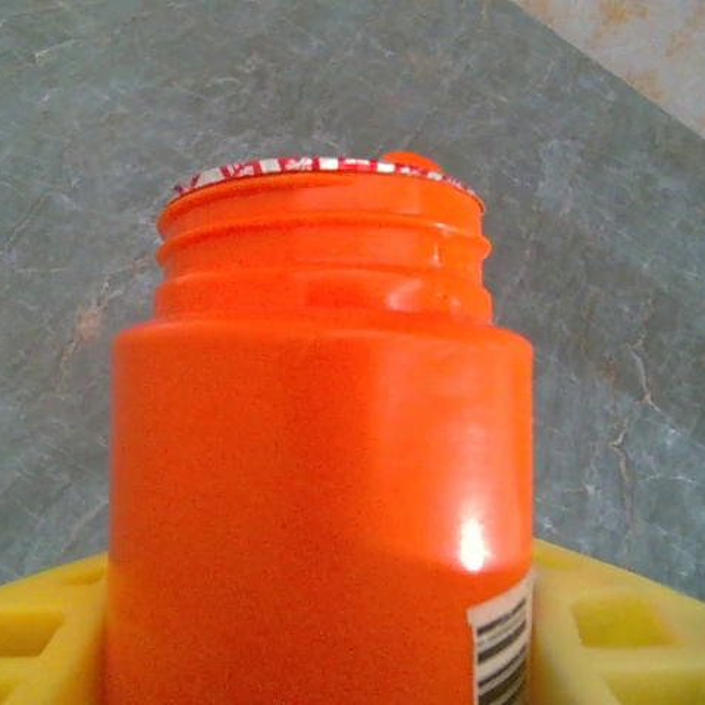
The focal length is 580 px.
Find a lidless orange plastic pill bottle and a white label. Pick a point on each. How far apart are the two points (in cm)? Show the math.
Lidless orange plastic pill bottle: pixel (322, 407), depth ≈ 5.2 cm
White label: pixel (501, 623), depth ≈ 5.7 cm
Offset across the image ≈ 2.8 cm
Depth offset = 5.7 - 5.2 = 0.5 cm
Distance = √(offset across the image² + depth offset²) = √(2.8² + 0.5²) = 2.8 cm
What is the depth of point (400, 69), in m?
0.463
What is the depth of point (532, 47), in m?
0.546
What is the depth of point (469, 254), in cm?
6.7
